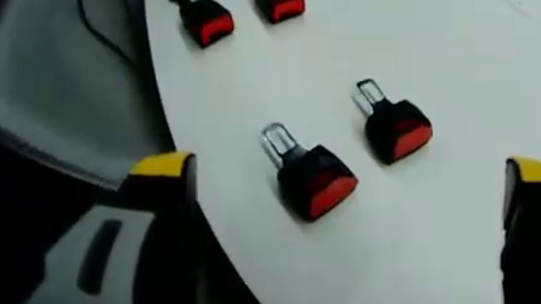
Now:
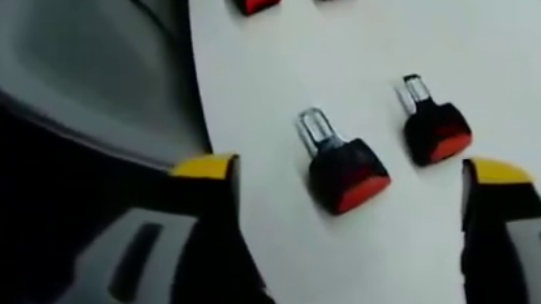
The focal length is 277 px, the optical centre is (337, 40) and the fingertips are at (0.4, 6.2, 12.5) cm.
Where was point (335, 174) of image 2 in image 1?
[303, 182]
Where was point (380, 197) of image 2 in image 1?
[350, 199]
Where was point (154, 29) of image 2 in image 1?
[122, 65]
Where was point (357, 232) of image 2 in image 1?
[335, 236]
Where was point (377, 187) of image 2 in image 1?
[345, 189]
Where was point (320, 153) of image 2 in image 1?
[285, 163]
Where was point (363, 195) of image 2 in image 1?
[333, 198]
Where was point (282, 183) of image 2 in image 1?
[255, 196]
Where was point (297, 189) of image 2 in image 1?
[271, 201]
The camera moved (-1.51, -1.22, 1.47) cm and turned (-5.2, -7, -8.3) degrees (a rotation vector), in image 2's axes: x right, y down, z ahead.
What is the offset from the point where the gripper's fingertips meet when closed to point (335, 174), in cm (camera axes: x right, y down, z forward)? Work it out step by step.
Same point in image 1: (303, 182)
Lens distortion: large, but it has little effect on this depth
With the camera's turn undone = (303, 182) rotated by (5.2, 7, 8.3) degrees = (320, 147)
Disparity in y = 147 - 174 = -27 px
Pixels from centre = 147 - 40 = 107 px
Depth = (focal length × move down - pixels from centre × move ahead) / disparity = (277 × (-1.22) - 107 × 1.47) / (-27) = (-337.94 - 157.29) / (-27) = -495.23 / (-27) = 18.3 cm
Right of the camera ≈ -0.1 cm
Down from the camera ≈ 9.7 cm
Offset = (right, down, depth) - fingertips = (-0.1, 9.7, 18.3) - (0.4, 6.2, 12.5) = (-0.5, 3.5, 5.8) cm
If I closed now, would that point be between the fingertips? no
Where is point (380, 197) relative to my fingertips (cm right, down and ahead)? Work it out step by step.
Same point in image 1: (350, 199)
Lens distortion: large, but it has little effect on this depth
With the camera's turn undone = (350, 199) rotated by (5.2, 7, 8.3) degrees = (362, 171)
Disparity in y = 171 - 197 = -26 px
Pixels from centre = 171 - 40 = 131 px
Depth = (focal length × move down - pixels from centre × move ahead) / disparity = (277 × (-1.22) - 131 × 1.47) / (-26) = (-337.94 - 192.57) / (-26) = -530.51 / (-26) = 20.4 cm
Right of the camera ≈ 3.6 cm
Down from the camera ≈ 13.3 cm
Offset = (right, down, depth) - fingertips = (3.6, 13.3, 20.4) - (0.4, 6.2, 12.5) = (3.2, 7.1, 7.9) cm
If I closed now, would that point be between the fingertips? no
